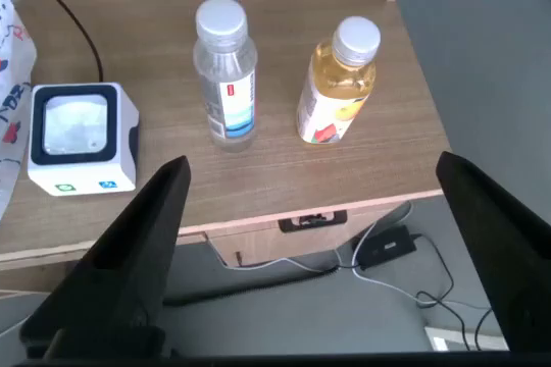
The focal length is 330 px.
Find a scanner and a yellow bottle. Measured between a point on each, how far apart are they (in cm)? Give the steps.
Scanner: at (76, 138), depth: about 35.8 cm
Yellow bottle: at (337, 83), depth: about 31.1 cm
Offset in the image plane: about 28.0 cm
Depth offset = 35.8 - 31.1 = 4.7 cm
Distance = sqrt(offset in the image plane^2 + depth offset^2) = sqrt(28.0^2 + 4.7^2) = 28.4 cm
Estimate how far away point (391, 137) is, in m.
0.47
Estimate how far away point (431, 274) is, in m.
1.16
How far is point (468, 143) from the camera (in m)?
1.38
